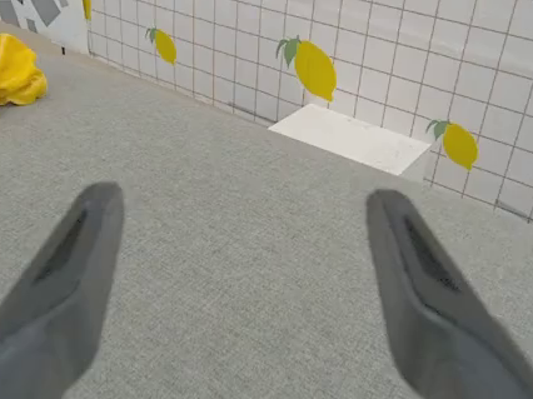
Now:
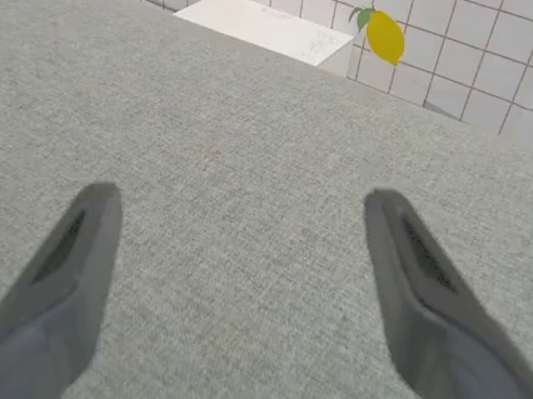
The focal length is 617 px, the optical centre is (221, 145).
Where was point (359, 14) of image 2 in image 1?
[436, 125]
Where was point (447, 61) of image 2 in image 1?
[516, 167]
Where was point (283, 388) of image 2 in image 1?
out of view
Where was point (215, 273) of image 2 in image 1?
hidden
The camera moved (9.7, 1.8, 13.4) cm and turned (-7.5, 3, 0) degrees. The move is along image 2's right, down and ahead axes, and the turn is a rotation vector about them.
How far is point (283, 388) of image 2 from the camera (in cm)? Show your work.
Same point in image 1: out of view, so can't triangulate
Depth by eye ≈ 14.4 cm
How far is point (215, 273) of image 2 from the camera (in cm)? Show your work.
Same point in image 1: hidden, so can't triangulate
Depth by eye ≈ 17.1 cm
